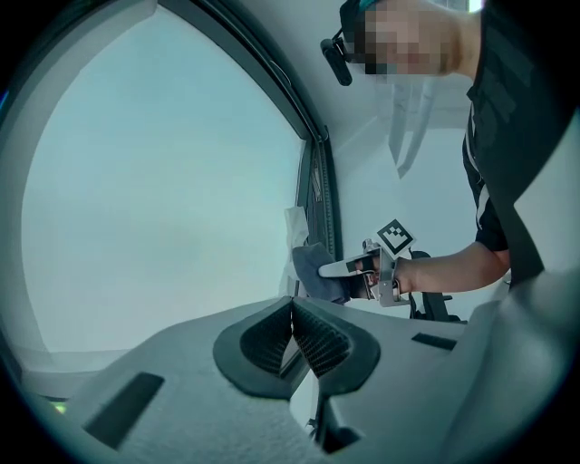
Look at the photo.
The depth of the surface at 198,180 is 24cm.
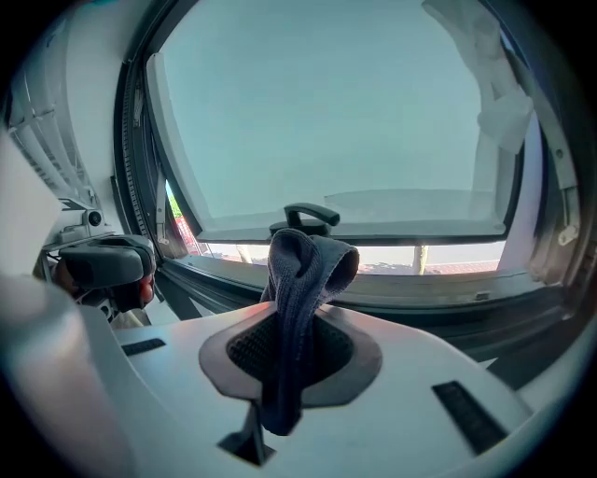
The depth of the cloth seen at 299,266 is 9cm.
